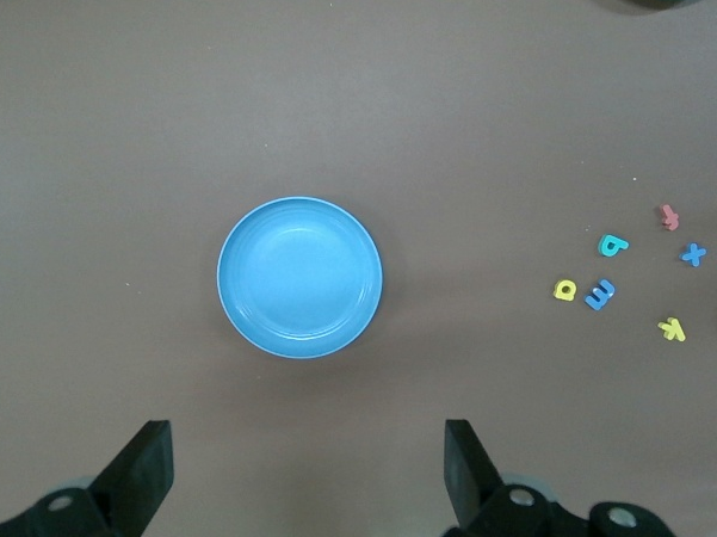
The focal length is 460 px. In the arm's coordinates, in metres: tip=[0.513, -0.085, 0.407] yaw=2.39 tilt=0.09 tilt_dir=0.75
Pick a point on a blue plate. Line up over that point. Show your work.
Blue plate: at (300, 278)
Where the gripper would land: (332, 247)
Error right in the picture ≈ -0.042 m
Error up in the picture ≈ -0.038 m
Picture right, in the arm's axes = (cos(yaw), sin(yaw)) = (cos(2.39), sin(2.39)) = (-0.731, 0.683)
Picture up, in the arm's axes = (-sin(yaw), cos(yaw)) = (-0.683, -0.731)
Move = error right × picture right + error up × picture up = -0.042 × (-0.731, 0.683) + (-0.038) × (-0.683, -0.731) = (0.057, -0.001) m
New position = tip + move = (0.513, -0.085) + (0.057, -0.001) = (0.570, -0.086) m
Distance to move = √(0.057² + (-0.001)²) = 0.057 m
Lined up already (within 0.02 m)? 0.057 ≥ 0.02, so no
